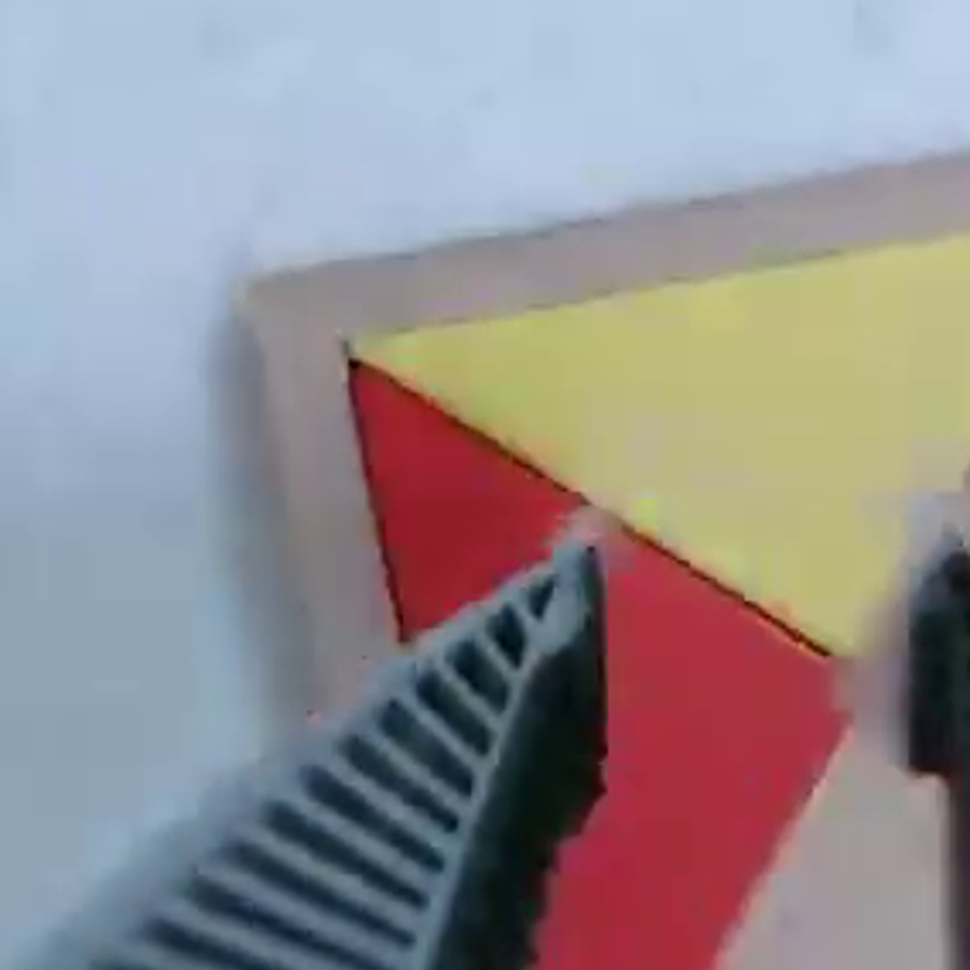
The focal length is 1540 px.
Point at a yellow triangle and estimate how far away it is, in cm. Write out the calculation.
Pixel: (759, 380)
Edges: (727, 272), (792, 625)
Apparent size = sqrt((792 - 727)^2 + (625 - 272)^2) = 359 px
True size: about 4.1 cm
Depth = focal length * true size / apparent size = 1540 * 4.1 / 359 = 17.6 cm
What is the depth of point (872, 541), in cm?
17.3
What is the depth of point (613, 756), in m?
0.163
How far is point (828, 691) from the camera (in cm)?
16.8
